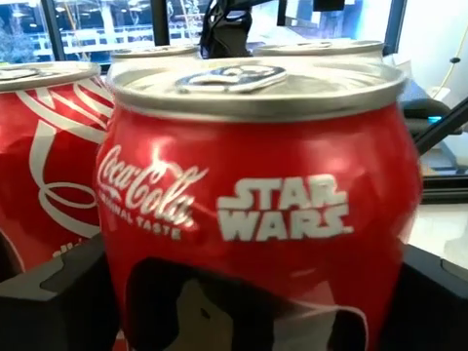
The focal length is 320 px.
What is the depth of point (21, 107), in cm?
8.8
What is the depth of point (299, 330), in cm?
5.9
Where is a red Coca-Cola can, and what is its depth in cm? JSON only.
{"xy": [258, 181], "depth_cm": 5.1}
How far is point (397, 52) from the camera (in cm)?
282.4
